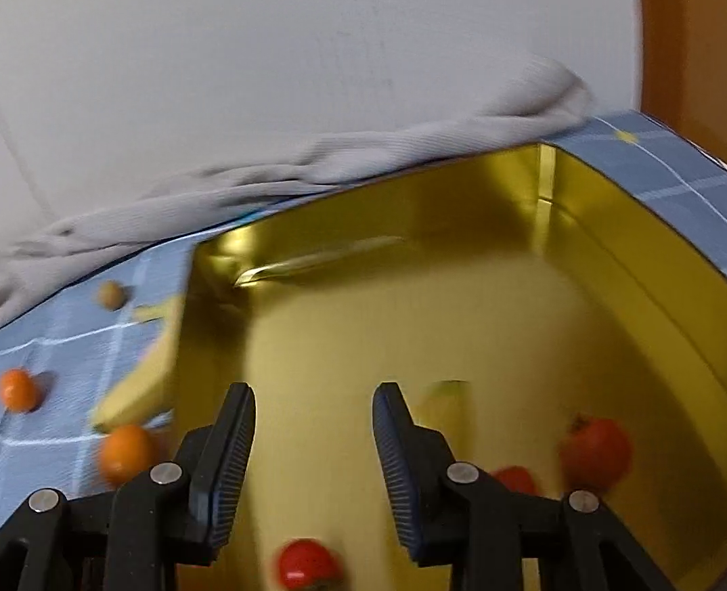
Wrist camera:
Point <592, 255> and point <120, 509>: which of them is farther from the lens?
Point <592, 255>.

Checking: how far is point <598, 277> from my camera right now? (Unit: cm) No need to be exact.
Approx. 25 cm.

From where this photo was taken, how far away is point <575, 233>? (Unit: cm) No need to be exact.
Approx. 28 cm.

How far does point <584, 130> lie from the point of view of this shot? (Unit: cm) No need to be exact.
Approx. 40 cm.

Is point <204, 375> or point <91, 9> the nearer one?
Point <204, 375>.

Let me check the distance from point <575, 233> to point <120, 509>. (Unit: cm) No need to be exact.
Approx. 31 cm.

